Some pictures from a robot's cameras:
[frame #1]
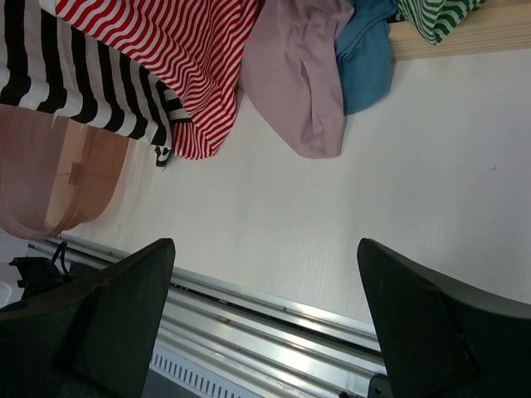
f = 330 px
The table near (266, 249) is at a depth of 45.3 centimeters.
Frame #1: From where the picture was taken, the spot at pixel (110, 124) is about 44.3 centimeters away.
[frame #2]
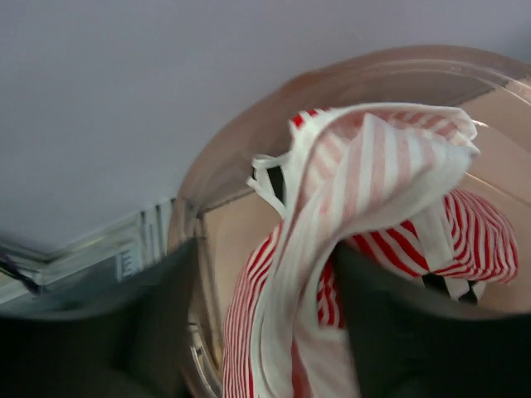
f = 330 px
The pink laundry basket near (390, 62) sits 37.5 centimeters from the camera.
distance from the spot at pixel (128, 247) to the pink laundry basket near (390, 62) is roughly 46.3 centimeters
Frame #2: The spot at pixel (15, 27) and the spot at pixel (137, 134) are 15.6 centimeters apart.
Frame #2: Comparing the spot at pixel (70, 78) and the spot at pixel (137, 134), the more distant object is the spot at pixel (137, 134).
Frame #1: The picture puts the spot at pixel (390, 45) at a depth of 37.2 centimeters.
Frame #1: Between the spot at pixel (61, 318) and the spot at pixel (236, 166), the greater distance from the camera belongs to the spot at pixel (236, 166).
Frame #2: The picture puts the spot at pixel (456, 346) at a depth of 6.2 centimeters.
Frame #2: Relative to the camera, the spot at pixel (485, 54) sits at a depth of 33.0 centimeters.
